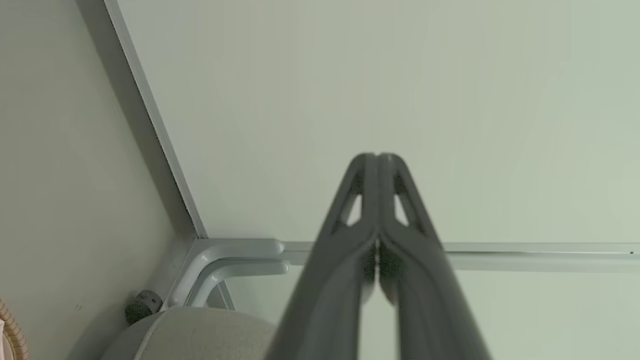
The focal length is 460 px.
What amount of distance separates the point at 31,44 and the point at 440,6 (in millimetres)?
558

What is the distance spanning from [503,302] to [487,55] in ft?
1.912

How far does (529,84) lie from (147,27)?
578mm

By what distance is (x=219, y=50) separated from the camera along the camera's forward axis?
692mm

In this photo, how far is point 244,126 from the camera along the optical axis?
77.9cm

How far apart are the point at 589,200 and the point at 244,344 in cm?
62.4

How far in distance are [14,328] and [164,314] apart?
0.333 m

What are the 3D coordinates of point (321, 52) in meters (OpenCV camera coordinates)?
(0.004, -0.193, 0.667)

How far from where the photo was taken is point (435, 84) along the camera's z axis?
667mm

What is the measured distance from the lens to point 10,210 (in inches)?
24.17

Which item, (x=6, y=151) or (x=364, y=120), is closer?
(x=6, y=151)

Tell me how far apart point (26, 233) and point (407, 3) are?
0.599m

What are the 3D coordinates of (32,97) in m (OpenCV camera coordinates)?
(-0.389, -0.113, 0.638)

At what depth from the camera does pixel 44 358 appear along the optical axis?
2.222 feet

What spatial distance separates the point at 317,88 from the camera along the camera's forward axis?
0.708 meters

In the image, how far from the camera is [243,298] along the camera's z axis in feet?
3.667

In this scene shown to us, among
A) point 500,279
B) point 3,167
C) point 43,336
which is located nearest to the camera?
point 3,167

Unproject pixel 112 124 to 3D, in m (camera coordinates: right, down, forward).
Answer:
(-0.352, -0.097, 0.799)

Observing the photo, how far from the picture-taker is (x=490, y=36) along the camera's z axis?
601 mm

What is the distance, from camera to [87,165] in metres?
0.748

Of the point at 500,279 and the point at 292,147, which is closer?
the point at 292,147

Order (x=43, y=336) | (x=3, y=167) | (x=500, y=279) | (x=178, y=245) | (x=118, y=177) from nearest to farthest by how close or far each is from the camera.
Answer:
(x=3, y=167) → (x=43, y=336) → (x=118, y=177) → (x=500, y=279) → (x=178, y=245)
